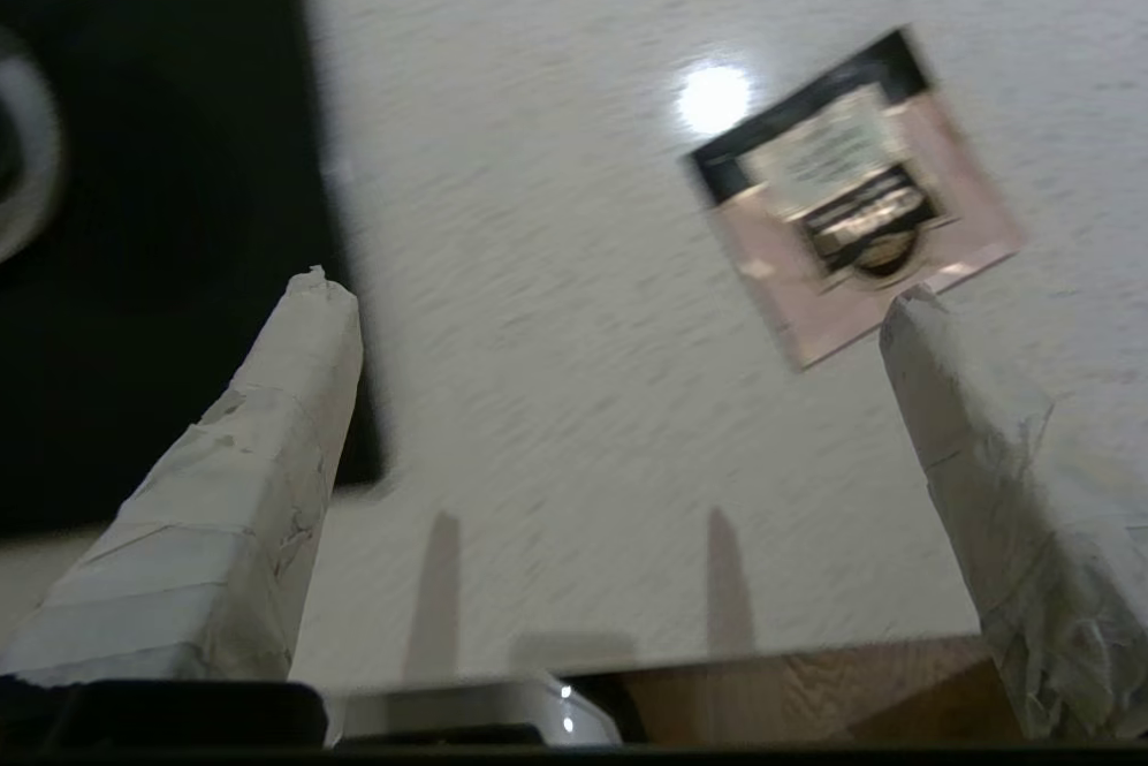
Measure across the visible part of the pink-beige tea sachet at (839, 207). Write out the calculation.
True size ≈ 9.4 cm
Endpoints: (736, 268), (964, 135)
Size in pixels = sqrt((964 - 736)^2 + (268 - 135)^2) = 264 px
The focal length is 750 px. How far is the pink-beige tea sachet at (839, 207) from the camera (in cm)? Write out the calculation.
Distance = focal length * true size / size in pixels = 750 * 9.4 / 264 = 26.7 cm
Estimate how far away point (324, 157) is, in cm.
28.4
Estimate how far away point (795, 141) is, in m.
0.272
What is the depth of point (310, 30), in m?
0.285
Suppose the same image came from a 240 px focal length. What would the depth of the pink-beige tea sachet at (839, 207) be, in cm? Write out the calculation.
Distance = focal length * true size / size in pixels = 240 * 9.4 / 264 = 8.5 cm
